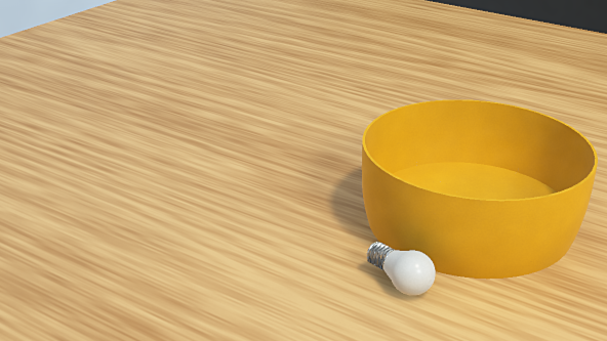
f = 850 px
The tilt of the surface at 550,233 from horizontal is 85 degrees.
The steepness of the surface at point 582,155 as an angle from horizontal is 89 degrees.
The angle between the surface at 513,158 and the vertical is 9 degrees.
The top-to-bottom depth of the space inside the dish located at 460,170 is 0.040 m.
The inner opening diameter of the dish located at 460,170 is 0.120 m.
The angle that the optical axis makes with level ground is 27 degrees.
